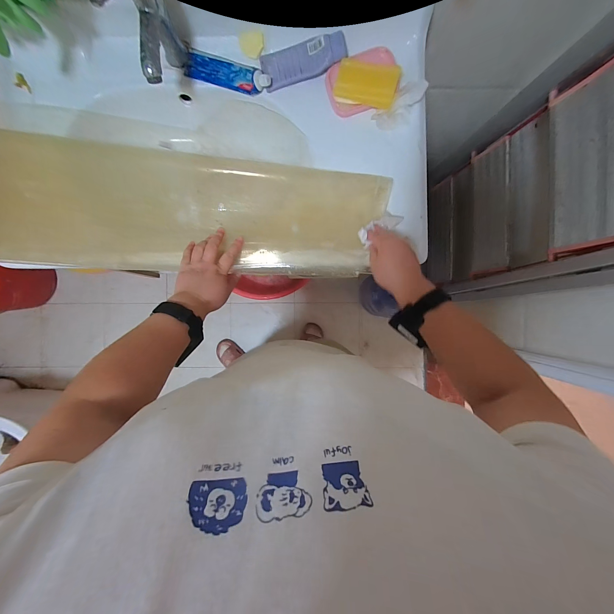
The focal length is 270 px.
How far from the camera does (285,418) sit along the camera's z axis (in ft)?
0.672

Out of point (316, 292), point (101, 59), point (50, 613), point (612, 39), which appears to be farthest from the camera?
point (316, 292)

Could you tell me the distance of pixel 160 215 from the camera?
49.1 centimetres

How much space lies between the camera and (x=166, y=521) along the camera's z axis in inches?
5.60

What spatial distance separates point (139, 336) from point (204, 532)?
255 millimetres

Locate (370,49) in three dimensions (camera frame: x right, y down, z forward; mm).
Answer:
(116, -474, 495)

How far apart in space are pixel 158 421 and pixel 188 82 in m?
0.623

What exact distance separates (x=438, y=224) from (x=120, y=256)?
0.966 metres

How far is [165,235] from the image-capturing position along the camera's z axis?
50.6 centimetres

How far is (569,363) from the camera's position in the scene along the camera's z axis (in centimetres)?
57.2

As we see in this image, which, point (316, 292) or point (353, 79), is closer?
point (353, 79)

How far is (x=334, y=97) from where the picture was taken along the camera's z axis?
20.09 inches

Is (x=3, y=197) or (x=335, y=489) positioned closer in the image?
(x=335, y=489)

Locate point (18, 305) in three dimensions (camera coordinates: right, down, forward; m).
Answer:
(-1.168, -0.008, 1.091)

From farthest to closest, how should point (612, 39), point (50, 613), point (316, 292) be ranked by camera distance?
point (316, 292) > point (612, 39) > point (50, 613)

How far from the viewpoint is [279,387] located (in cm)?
23.4

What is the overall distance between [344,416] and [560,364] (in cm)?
65.3

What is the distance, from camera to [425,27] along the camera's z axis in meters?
0.476

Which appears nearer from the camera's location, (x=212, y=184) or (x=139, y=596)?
(x=139, y=596)

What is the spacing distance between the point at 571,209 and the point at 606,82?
19.1cm

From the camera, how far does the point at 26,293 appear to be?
1.062 m

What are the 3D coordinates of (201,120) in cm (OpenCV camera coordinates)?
(-22.9, -40.5, 58.3)

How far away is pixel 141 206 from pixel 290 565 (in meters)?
0.538
